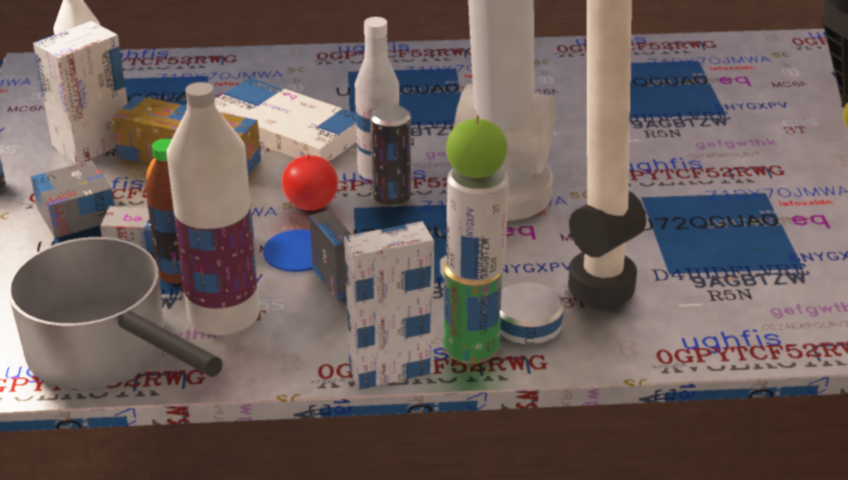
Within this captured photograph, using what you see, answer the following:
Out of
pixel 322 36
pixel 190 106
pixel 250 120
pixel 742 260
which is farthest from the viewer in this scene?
pixel 322 36

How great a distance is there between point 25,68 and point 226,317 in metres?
0.796

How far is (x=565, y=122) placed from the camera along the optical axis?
203.4 centimetres

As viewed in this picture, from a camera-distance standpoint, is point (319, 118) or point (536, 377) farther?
point (319, 118)

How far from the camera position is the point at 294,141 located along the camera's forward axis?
1932 mm

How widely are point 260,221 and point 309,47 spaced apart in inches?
20.34

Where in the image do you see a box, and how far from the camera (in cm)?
(390, 304), 147.9 cm

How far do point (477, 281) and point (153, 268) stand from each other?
0.387 meters

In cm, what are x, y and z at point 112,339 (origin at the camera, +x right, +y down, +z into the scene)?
(-34.9, 11.2, 150.7)

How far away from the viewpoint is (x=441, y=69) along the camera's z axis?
217.4 cm

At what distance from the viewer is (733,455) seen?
237.2cm

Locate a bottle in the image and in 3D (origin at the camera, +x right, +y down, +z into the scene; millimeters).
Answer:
(213, 218), at (-238, -24, 1520)

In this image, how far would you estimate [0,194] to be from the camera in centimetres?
187.0

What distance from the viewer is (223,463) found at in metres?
2.355

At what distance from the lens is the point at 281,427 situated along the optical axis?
2430mm

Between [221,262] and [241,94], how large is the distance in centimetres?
54.4

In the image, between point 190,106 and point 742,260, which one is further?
point 742,260

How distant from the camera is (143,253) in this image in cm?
159.8

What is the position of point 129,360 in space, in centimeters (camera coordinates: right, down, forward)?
(-33.7, 13.8, 153.8)
